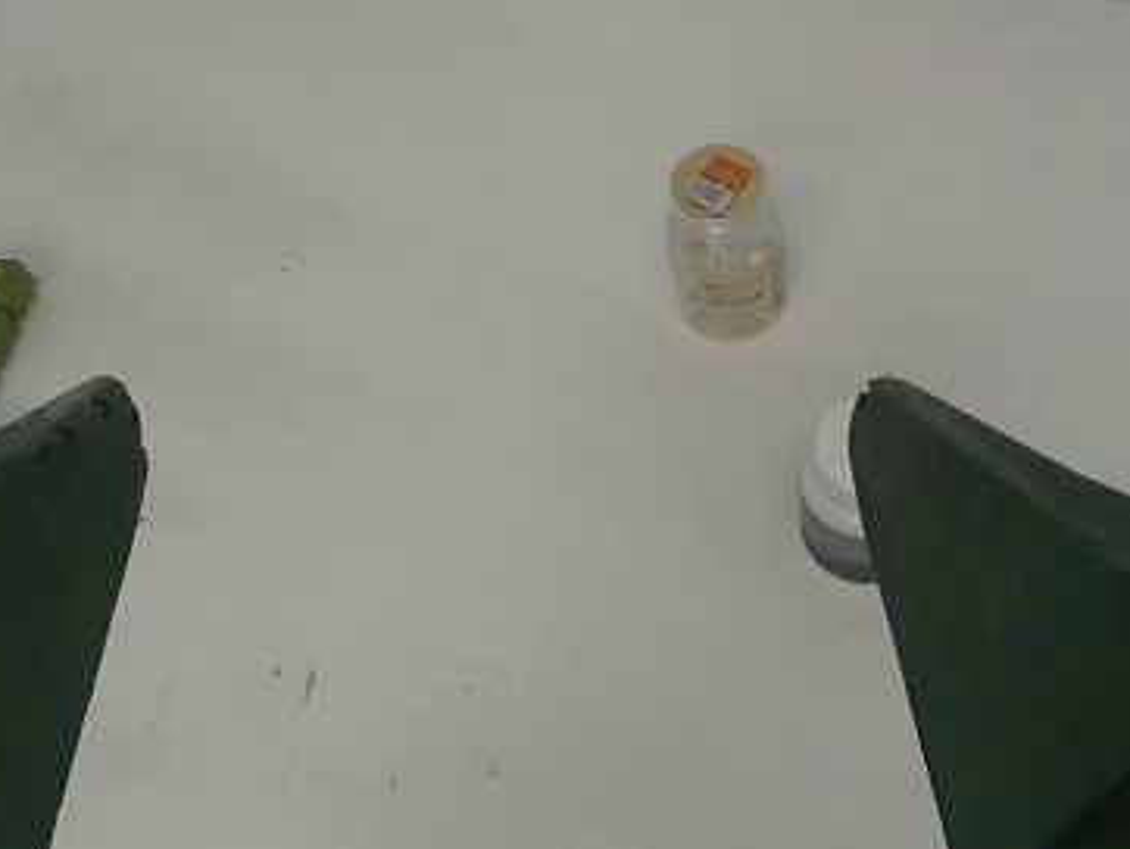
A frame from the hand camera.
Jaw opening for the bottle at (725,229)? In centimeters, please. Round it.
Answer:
5 centimeters
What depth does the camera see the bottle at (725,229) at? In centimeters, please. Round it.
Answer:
50 centimeters
